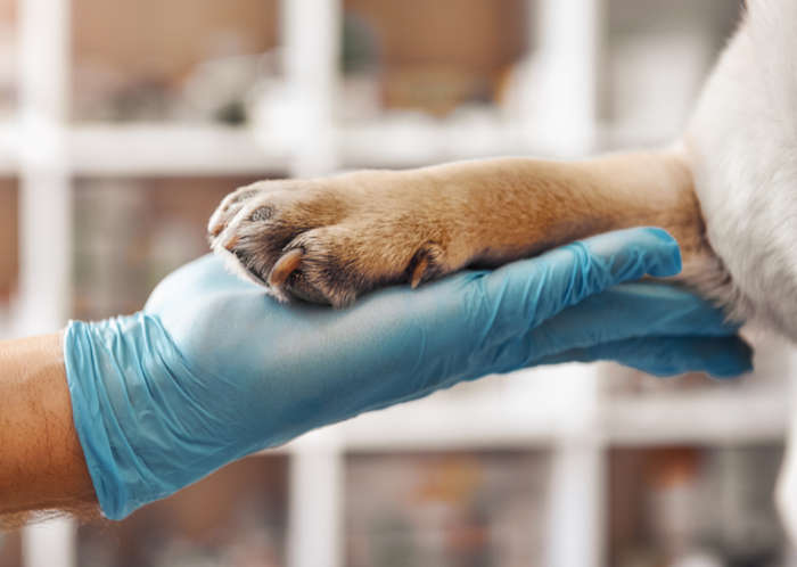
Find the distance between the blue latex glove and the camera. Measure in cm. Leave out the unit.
39.9
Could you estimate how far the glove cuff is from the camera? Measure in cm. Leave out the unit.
39.5
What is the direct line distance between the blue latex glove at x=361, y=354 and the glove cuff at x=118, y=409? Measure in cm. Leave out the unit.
8.7
